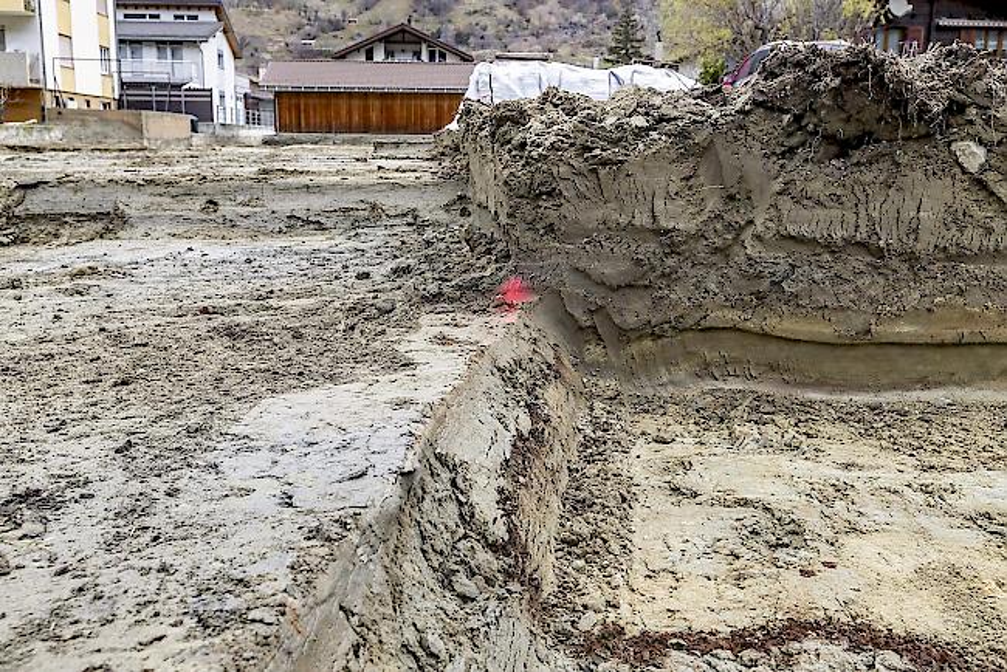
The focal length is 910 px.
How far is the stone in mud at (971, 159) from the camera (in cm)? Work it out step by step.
Edge pixels: (951, 150), (986, 150)
True size ≈ 19.5 cm
Apparent size = 986 - 951 = 35 px
Distance from the camera = focal length * true size / apparent size = 910 * 19.5 / 35 = 507.0 cm
